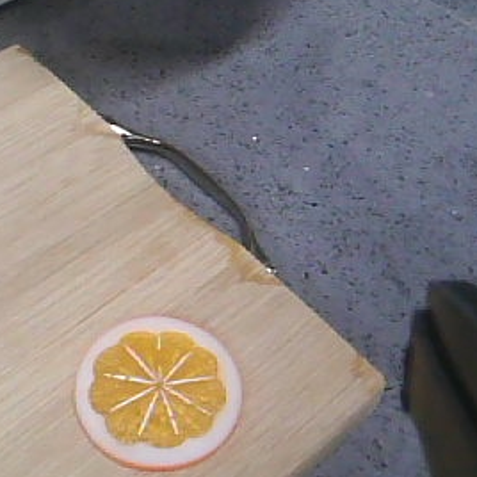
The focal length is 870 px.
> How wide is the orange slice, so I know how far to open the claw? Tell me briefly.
Best guess: 2.3 inches.
